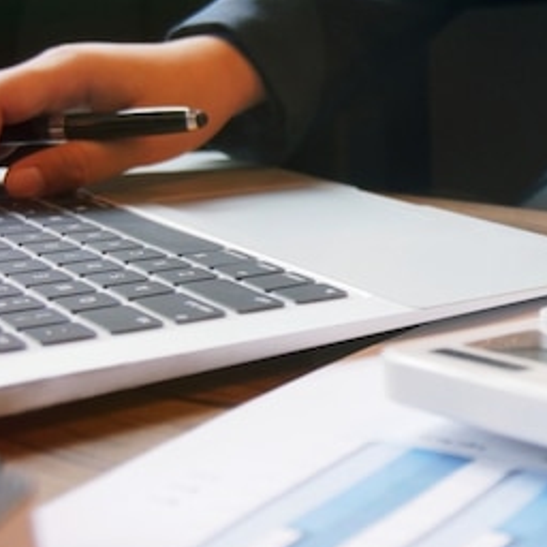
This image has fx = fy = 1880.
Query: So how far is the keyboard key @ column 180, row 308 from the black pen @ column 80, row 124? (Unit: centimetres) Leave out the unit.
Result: 23.3
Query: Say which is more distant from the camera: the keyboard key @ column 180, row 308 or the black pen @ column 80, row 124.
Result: black pen
